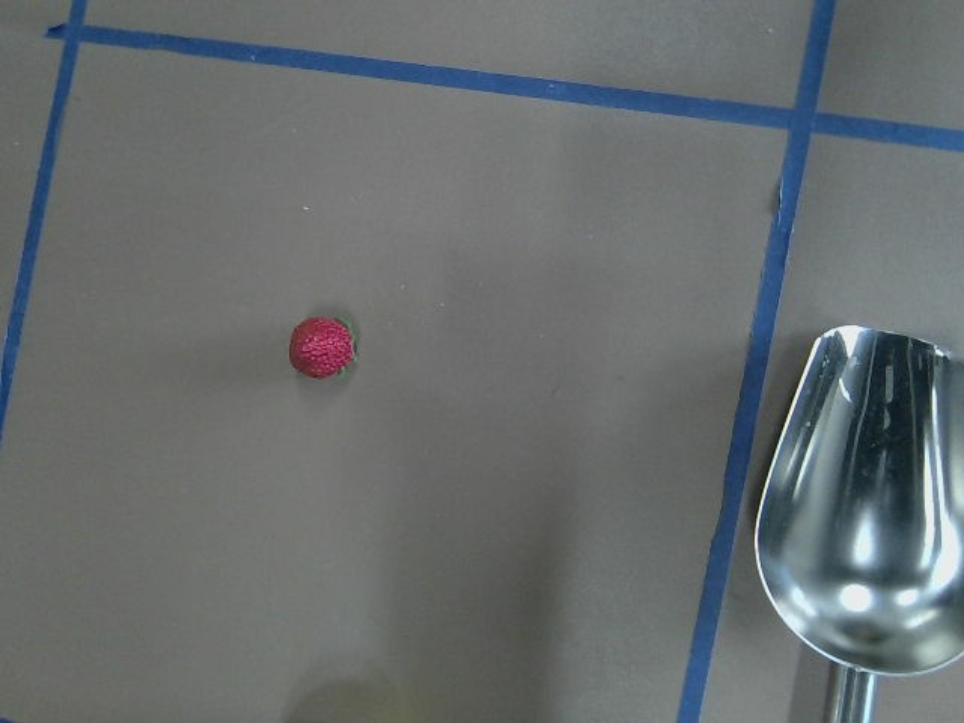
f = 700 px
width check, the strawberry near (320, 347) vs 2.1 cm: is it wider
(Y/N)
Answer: Y.
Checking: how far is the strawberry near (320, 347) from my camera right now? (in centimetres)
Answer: Estimated at 34.2 cm.
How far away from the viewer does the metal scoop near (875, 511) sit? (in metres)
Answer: Depth: 0.302 m.
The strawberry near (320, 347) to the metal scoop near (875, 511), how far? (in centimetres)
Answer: Just about 26.4 cm.
